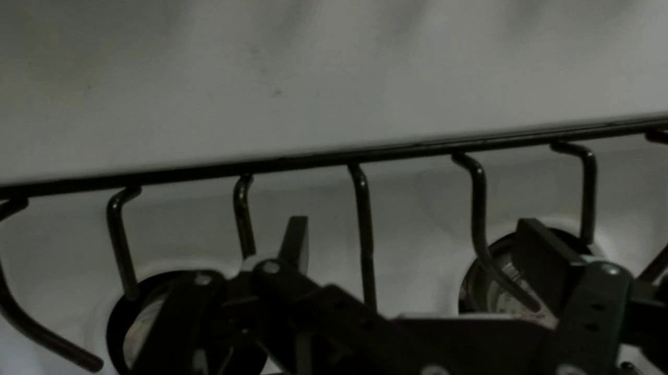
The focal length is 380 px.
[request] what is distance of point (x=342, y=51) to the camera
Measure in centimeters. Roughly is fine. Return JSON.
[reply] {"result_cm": 19}
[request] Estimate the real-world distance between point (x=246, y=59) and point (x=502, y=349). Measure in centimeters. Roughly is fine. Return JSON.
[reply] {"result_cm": 16}
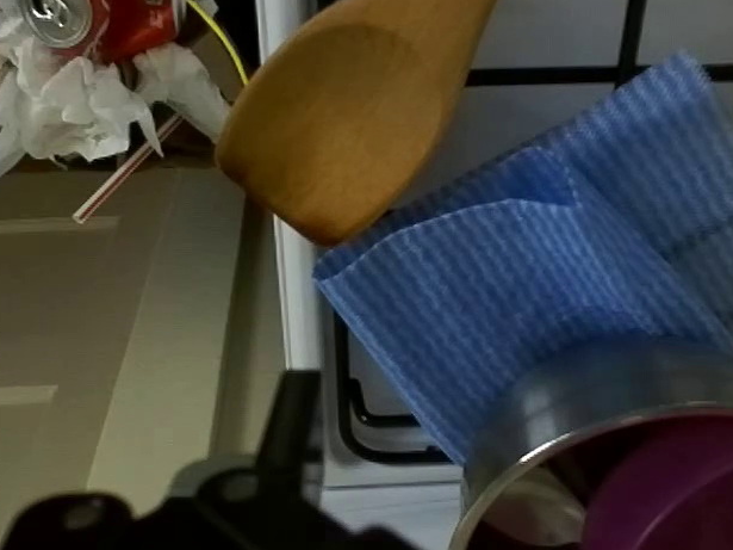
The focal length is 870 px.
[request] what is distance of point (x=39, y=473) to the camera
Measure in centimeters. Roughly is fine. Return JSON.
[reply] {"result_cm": 82}
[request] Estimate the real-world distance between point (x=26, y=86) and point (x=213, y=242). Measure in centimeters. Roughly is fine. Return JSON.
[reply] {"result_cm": 47}
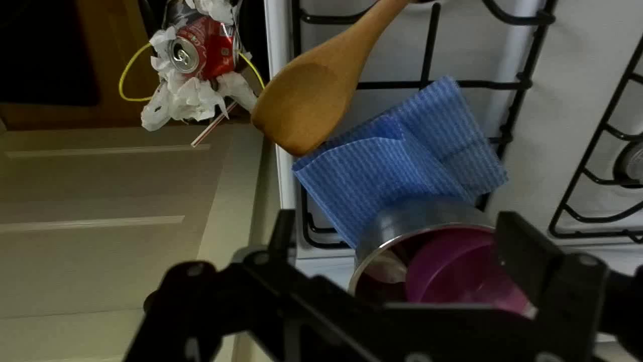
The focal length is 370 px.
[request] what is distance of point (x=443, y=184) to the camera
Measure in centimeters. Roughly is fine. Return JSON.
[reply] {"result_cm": 36}
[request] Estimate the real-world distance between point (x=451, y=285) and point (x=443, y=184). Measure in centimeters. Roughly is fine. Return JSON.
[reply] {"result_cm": 10}
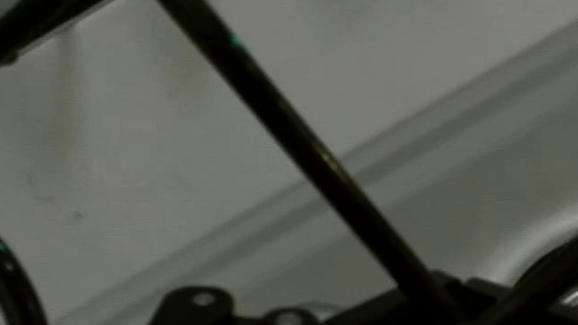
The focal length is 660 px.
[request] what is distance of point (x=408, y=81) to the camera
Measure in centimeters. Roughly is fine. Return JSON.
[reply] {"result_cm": 24}
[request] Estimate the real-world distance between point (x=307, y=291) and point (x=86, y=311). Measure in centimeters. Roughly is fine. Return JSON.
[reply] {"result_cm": 8}
